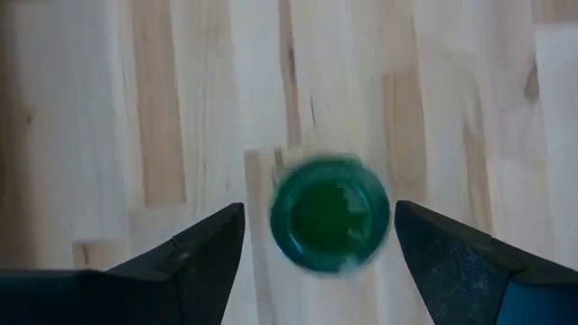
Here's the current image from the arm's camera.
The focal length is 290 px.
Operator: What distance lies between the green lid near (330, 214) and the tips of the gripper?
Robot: 0.7 centimeters
